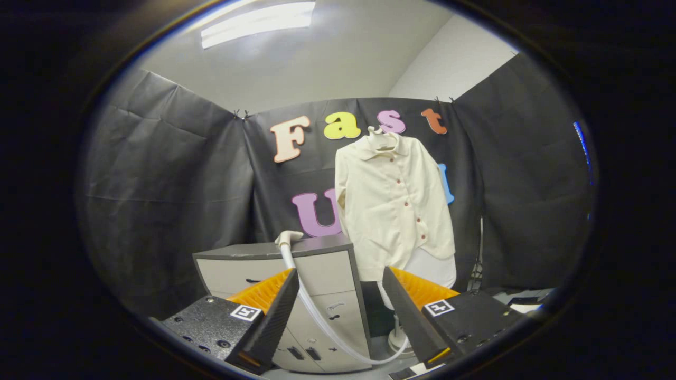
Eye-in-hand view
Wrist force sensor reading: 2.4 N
Where along the depth axis is the grey drawer cabinet at pixel (322, 295), counting from the camera? Answer in a sentence. -> The camera is separated from the grey drawer cabinet at pixel (322, 295) by 44.6 cm.
Judging from the image, how far is the cream shirt at pixel (393, 200) from the grey drawer cabinet at pixel (322, 295)? Answer in a sentence. -> The cream shirt at pixel (393, 200) and the grey drawer cabinet at pixel (322, 295) are 46.5 cm apart.
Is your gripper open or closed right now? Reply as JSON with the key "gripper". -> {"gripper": "open"}
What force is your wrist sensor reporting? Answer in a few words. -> 2.4 N
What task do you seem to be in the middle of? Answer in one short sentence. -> I seem to be getting ready to steam a hanging garment.
What distance is the spot at (341, 271) from the camera at? Answer in a sentence. -> Measured from the camera, the spot at (341, 271) is 45.5 cm away.
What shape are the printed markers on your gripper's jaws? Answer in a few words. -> Roughly square.
